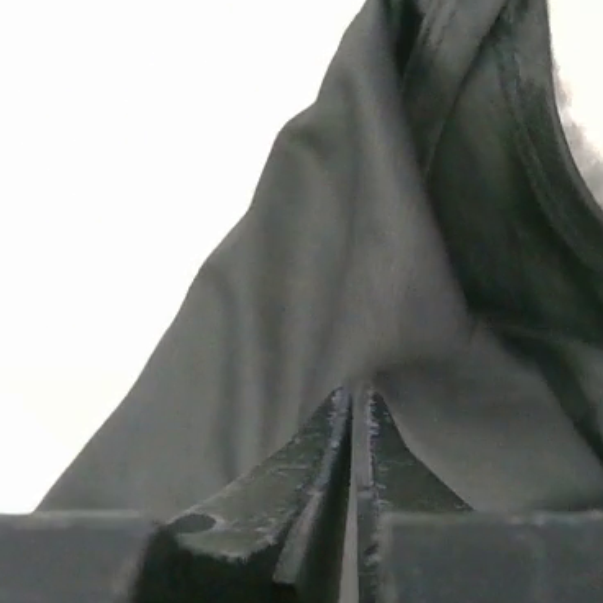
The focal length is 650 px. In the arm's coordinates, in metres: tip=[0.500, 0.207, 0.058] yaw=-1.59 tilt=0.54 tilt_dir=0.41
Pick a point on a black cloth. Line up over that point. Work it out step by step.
Black cloth: at (423, 253)
Going straight down, the gripper lands at: (390, 344)
Gap right in the image ≈ 0.008 m
Gap up in the image ≈ 0.027 m
Image right, in the arm's axes = (cos(yaw), sin(yaw)) = (cos(-1.59), sin(-1.59)) = (-0.019, -1.000)
Image up, in the arm's axes = (-sin(yaw), cos(yaw)) = (1.000, -0.019)
Move = gap right · image right + gap up · image up = 0.008 · (-0.019, -1.000) + 0.027 · (1.000, -0.019) = (0.027, -0.009) m
Target = tip + move = (0.500, 0.207) + (0.027, -0.009) = (0.527, 0.198) m
Distance to move = √(0.027² + (-0.009)²) = 0.028 m
Lined up before moving (within 0.02 m)? 0.028 ≥ 0.02, so no
